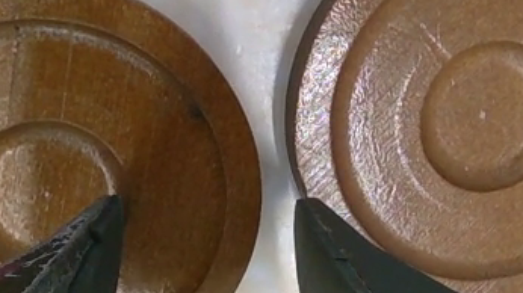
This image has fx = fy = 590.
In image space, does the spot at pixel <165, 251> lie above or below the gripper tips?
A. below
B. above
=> A. below
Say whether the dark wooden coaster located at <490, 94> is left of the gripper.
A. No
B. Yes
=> A. No
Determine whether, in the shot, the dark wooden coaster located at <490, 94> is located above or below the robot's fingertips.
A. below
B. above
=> B. above
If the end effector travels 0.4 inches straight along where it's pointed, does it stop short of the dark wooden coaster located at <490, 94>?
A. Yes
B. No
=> A. Yes
